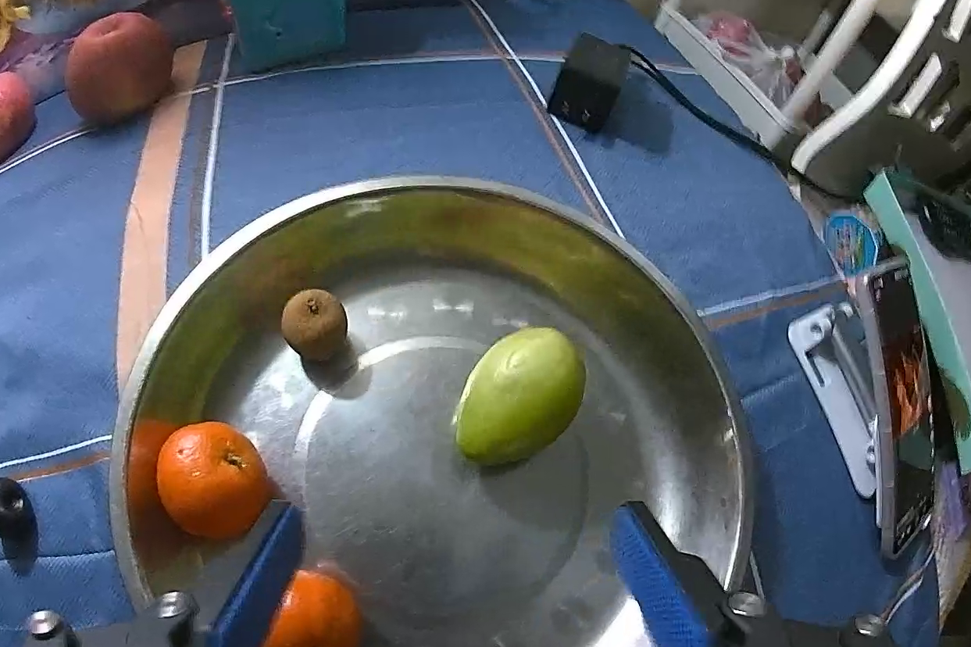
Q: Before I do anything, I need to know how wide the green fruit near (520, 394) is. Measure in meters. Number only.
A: 0.04
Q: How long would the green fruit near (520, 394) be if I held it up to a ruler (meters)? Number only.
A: 0.06
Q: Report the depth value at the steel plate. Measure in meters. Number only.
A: 0.18
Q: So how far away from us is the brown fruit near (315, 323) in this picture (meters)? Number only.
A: 0.17
